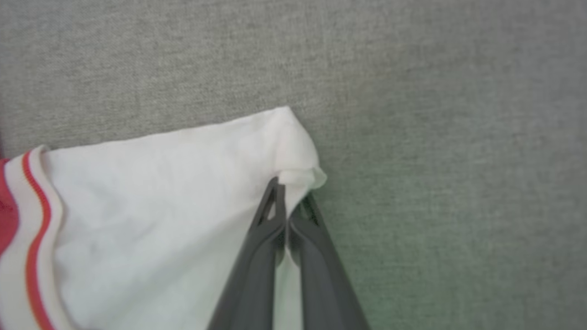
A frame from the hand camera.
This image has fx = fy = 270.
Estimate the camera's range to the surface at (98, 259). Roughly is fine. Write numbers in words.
Eleven centimetres

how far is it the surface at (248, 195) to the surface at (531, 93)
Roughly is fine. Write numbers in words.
Eleven centimetres

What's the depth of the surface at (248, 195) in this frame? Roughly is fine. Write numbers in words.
Ten centimetres

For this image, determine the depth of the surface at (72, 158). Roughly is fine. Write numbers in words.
Ten centimetres

